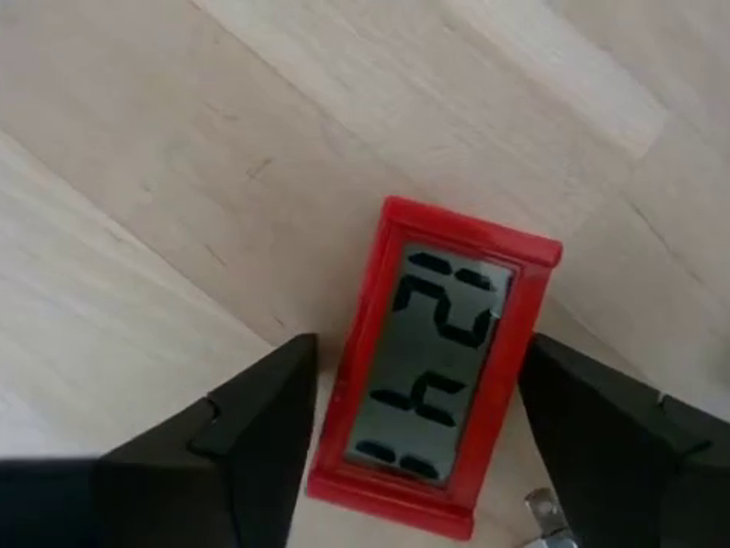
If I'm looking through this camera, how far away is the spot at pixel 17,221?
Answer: 10.4 centimeters
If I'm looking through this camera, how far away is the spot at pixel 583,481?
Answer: 7.9 centimeters
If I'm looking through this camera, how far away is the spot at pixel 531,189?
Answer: 9.9 centimeters
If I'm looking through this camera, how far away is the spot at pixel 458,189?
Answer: 10.0 centimeters
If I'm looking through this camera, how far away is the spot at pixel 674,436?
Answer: 6.1 centimeters
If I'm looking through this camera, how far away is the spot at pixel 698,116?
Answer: 9.6 centimeters
